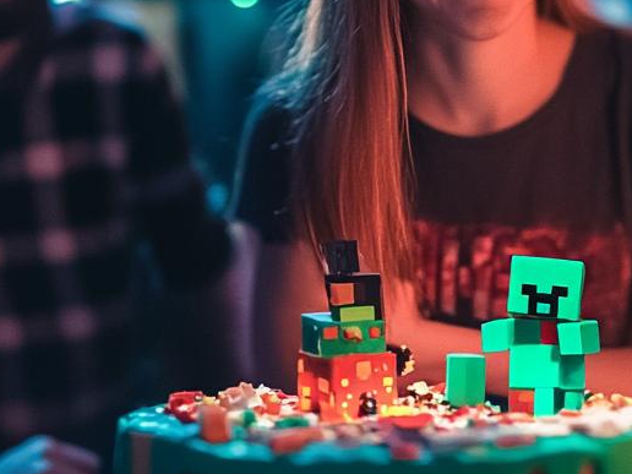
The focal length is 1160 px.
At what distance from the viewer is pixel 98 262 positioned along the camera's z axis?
7.05 ft

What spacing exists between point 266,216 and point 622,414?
0.49 m

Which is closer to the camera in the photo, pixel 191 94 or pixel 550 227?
pixel 550 227

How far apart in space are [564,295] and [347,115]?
0.33m

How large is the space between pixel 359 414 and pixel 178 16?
3.61m

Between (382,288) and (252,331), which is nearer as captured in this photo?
(382,288)

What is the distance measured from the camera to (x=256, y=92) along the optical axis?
4.61ft

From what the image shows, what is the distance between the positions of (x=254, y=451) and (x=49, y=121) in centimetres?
135

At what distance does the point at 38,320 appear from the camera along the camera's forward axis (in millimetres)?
2105

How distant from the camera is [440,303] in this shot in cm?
130

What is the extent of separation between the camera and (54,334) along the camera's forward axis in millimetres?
2110

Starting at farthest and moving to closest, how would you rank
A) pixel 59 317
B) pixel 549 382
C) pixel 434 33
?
pixel 59 317
pixel 434 33
pixel 549 382

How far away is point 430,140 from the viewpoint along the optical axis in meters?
1.30

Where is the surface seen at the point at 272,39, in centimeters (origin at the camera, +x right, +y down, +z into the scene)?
(-5, -24, 143)

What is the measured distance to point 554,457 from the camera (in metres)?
0.86

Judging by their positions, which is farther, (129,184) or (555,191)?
(129,184)

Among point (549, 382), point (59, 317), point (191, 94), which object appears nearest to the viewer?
point (549, 382)

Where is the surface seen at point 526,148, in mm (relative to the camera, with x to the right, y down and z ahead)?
(237, -100, 1294)

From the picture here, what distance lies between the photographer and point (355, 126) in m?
1.24

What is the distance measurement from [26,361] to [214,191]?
0.61 metres

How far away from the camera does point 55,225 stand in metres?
2.12

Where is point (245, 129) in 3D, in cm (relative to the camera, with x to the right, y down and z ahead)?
(-8, -13, 136)

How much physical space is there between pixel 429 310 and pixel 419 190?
135mm
